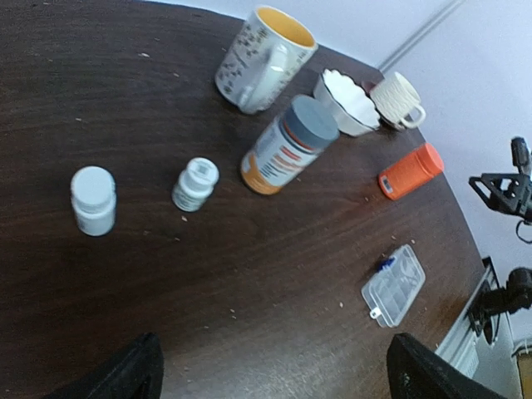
> To shrink the gap between the labelled bottle at pixel (300, 133) and the orange bottle at pixel (421, 165), which way in the picture should the labelled bottle at pixel (300, 133) be slid, right or left?
right
> Pushing the labelled bottle at pixel (300, 133) in a straight line until it touches the orange bottle at pixel (421, 165): which way does the labelled bottle at pixel (300, 133) travel in the camera's view, right or left?
right
> If the camera fired its flash, would the labelled bottle at pixel (300, 133) catch more of that light than the orange bottle at pixel (421, 165)?
yes
